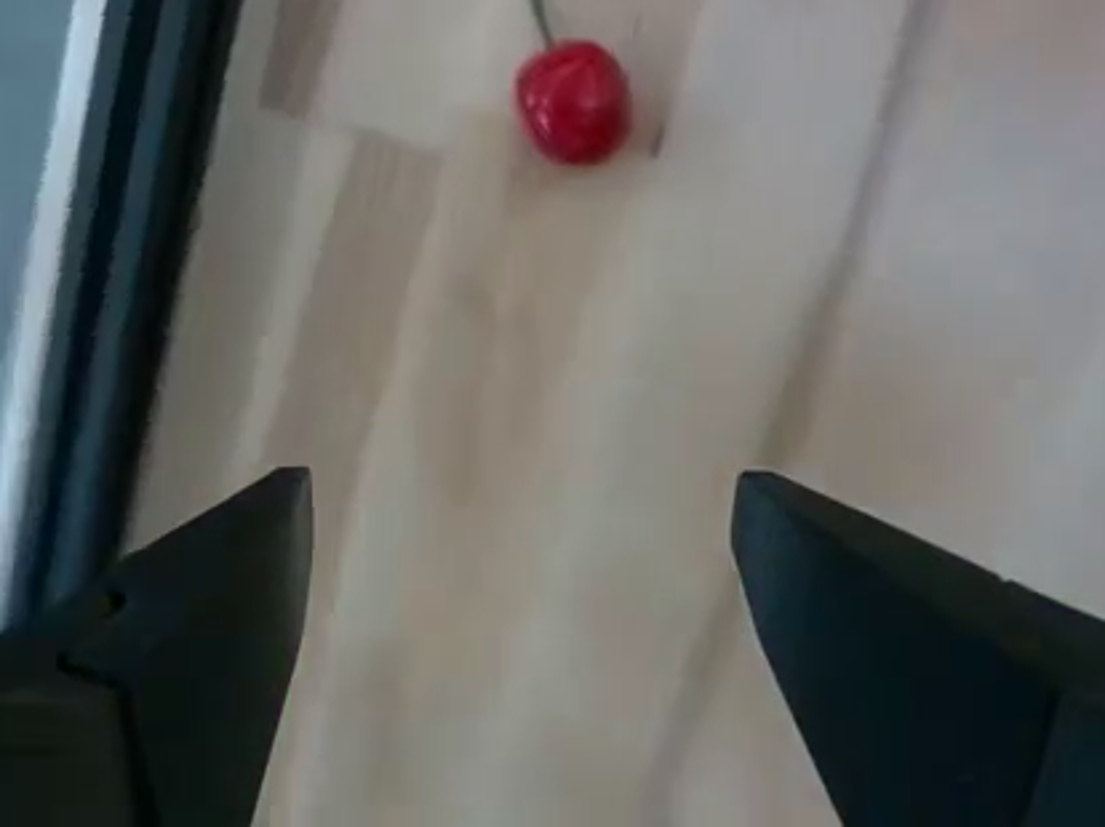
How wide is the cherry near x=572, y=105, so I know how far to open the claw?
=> 2.1 cm.
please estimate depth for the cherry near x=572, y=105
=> 16.0 cm.
